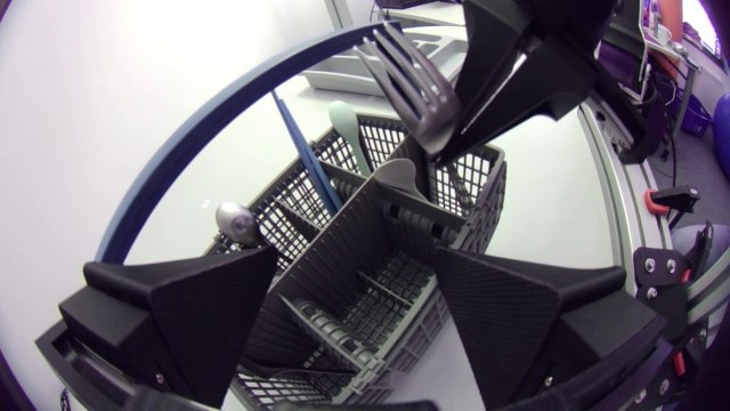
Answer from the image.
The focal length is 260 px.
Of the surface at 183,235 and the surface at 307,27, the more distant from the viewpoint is the surface at 307,27.
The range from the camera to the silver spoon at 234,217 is 7.1 inches.
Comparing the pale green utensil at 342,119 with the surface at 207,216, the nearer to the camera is the pale green utensil at 342,119.
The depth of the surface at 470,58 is 3.7 inches.
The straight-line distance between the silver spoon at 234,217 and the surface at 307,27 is 43.2 inches.
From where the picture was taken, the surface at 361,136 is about 9.5 inches away.
